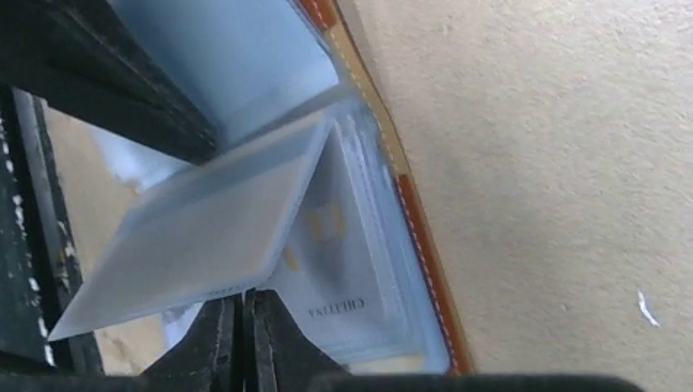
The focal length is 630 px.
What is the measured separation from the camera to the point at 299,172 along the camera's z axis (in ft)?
0.492

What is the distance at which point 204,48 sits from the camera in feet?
0.573

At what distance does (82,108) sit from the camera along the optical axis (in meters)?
0.176

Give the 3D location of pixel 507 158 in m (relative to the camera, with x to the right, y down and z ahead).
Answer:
(0.037, -0.009, 0.155)

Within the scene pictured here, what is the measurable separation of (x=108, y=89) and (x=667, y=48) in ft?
0.433

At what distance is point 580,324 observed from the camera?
0.489ft

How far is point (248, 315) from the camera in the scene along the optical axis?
0.118 meters

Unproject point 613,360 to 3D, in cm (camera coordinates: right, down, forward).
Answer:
(5.6, 3.5, 14.6)

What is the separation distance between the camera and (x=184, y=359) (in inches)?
3.63

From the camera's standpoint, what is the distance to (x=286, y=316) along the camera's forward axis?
116mm

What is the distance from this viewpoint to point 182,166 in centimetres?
19.9

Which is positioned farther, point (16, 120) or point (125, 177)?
point (16, 120)

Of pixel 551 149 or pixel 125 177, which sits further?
pixel 125 177

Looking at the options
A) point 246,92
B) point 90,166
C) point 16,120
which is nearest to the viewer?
point 246,92

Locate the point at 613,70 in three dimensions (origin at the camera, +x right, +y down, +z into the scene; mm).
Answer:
(56, -27, 141)

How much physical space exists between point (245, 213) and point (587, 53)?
8.4 cm

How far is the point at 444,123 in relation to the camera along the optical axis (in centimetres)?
16.3

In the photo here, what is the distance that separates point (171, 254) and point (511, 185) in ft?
0.282

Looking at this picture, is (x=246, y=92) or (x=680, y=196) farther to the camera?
(x=246, y=92)

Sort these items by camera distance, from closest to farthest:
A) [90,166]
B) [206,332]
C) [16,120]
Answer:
1. [206,332]
2. [90,166]
3. [16,120]

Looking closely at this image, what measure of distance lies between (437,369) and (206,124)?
0.092 metres

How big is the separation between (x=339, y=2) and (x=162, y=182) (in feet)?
0.269
